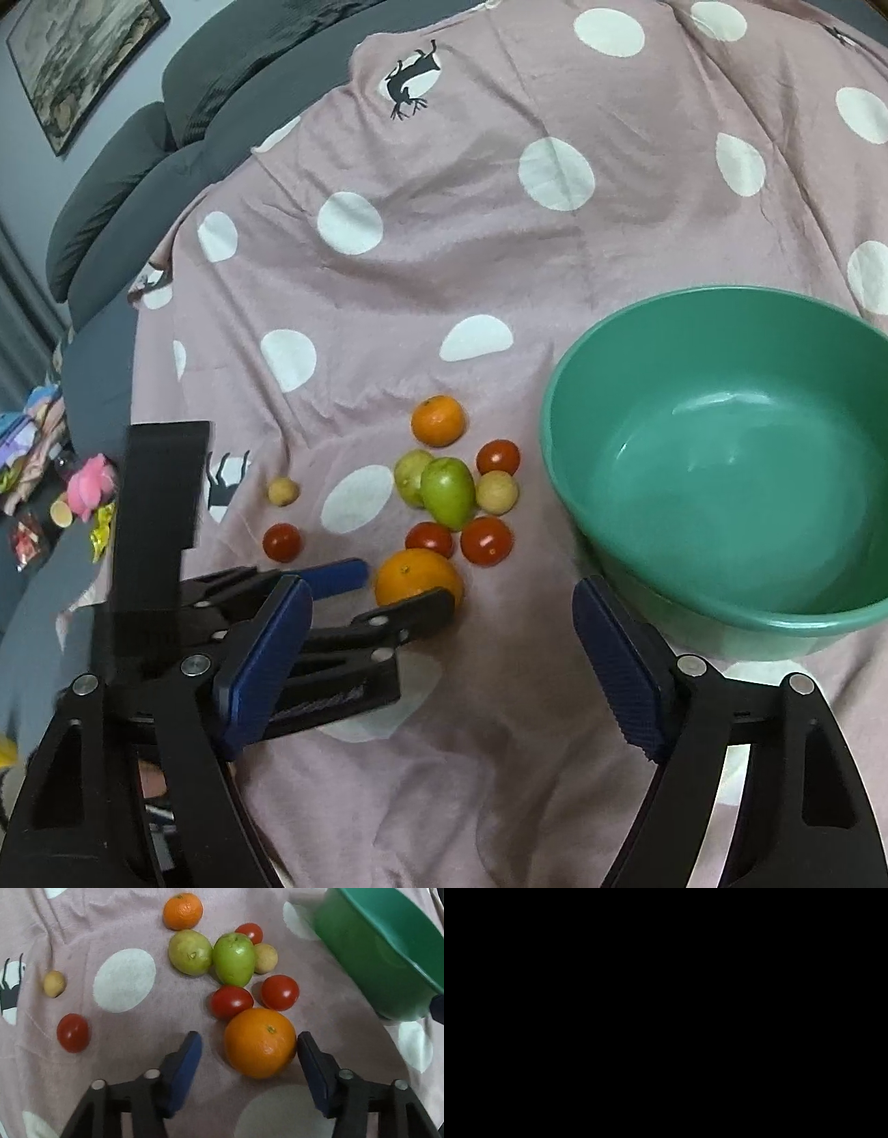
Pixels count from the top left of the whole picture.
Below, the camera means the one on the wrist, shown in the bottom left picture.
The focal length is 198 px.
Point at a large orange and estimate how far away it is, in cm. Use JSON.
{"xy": [259, 1042], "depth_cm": 10.4}
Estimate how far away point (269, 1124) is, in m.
0.097
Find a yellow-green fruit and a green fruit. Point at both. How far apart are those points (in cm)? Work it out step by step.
Yellow-green fruit: at (190, 952), depth ≈ 14.4 cm
Green fruit: at (234, 963), depth ≈ 14.2 cm
Difference in the image plane ≈ 3.5 cm
Depth difference = 14.4 − 14.2 = 0.2 cm
Distance = √(difference in the image plane² + depth difference²) = √(3.5² + 0.2²) = 3.5 cm
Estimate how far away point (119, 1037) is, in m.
0.125
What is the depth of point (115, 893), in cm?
16.6
